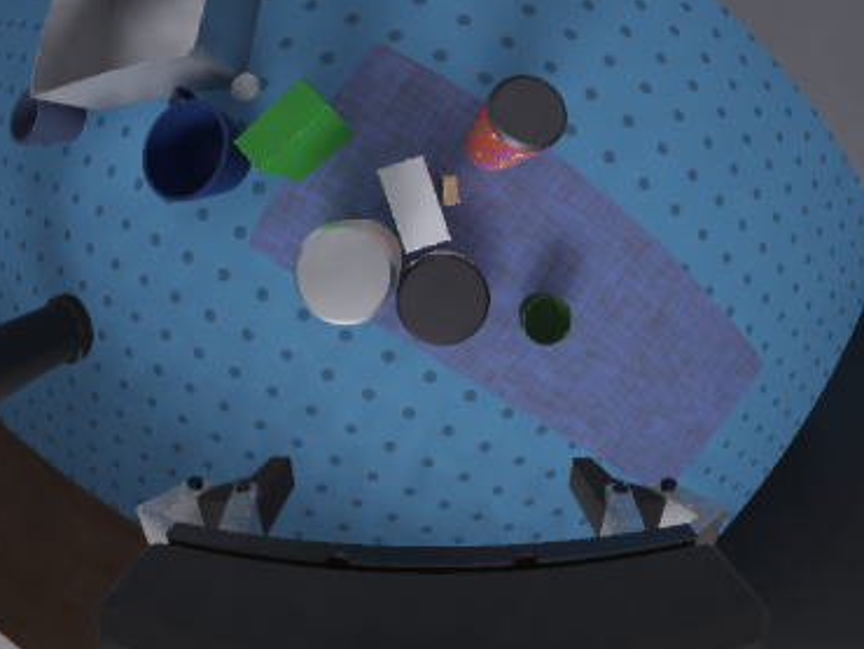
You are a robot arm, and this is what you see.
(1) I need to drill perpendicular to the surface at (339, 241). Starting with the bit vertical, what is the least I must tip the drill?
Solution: 1 degree
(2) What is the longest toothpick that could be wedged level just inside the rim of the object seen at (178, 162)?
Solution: 82mm
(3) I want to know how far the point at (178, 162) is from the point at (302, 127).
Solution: 178mm
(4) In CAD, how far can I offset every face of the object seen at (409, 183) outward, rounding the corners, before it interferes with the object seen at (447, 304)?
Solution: 10mm
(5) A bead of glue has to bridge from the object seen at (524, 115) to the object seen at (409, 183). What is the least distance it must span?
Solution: 42mm
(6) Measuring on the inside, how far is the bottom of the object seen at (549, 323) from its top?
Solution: 28mm
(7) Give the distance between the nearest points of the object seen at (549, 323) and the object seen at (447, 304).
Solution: 32mm
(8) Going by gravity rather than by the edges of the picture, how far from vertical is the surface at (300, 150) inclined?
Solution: 1 degree
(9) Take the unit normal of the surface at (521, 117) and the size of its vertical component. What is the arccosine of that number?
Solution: 0 degrees
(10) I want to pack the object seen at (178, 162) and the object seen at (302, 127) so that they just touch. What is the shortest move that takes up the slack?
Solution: 23mm
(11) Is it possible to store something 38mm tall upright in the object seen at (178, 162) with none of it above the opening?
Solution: Yes
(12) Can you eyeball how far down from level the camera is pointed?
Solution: 74 degrees
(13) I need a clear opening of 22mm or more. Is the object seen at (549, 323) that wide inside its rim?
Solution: Yes
